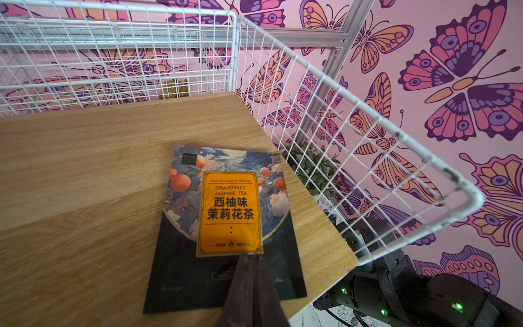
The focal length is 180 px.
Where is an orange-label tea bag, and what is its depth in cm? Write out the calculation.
Position in the image: (229, 211)
Edges: (224, 172), (229, 254)
Apparent span = √((229 − 224)² + (254 − 172)²) = 82 px
Physical span ≈ 4.6 cm
Depth = focal length × physical span / apparent span = 180 × 4.6 / 82 = 10.1 cm
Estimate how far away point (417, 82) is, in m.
0.403
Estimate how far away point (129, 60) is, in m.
0.332
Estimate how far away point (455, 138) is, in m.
0.372
